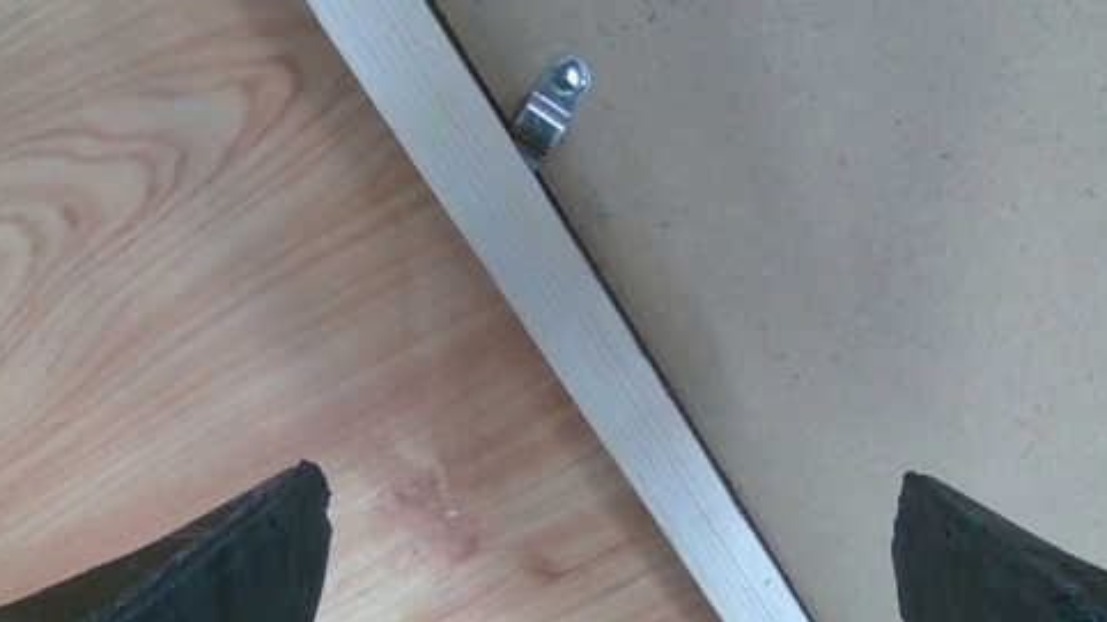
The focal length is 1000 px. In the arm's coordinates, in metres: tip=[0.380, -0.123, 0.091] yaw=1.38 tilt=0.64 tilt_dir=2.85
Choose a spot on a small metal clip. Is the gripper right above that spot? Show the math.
Small metal clip: pixel (538, 125)
Spot straight below the gripper: (586, 393)
Error right in the image ≈ -0.009 m
Error up in the image ≈ 0.052 m
Image right, in the arm's axes = (cos(yaw), sin(yaw)) = (cos(1.38), sin(1.38)) = (0.190, 0.982)
Image up, in the arm's axes = (-sin(yaw), cos(yaw)) = (-0.982, 0.190)
Move = error right × image right + error up × image up = -0.009 × (0.190, 0.982) + 0.052 × (-0.982, 0.190) = (-0.053, 0.001) m
Target = tip + move = (0.380, -0.123) + (-0.053, 0.001) = (0.327, -0.122) m
Distance to move = √((-0.053)² + 0.001²) = 0.053 m
Lined up (within 0.02 m)? 0.053 ≥ 0.02, so no
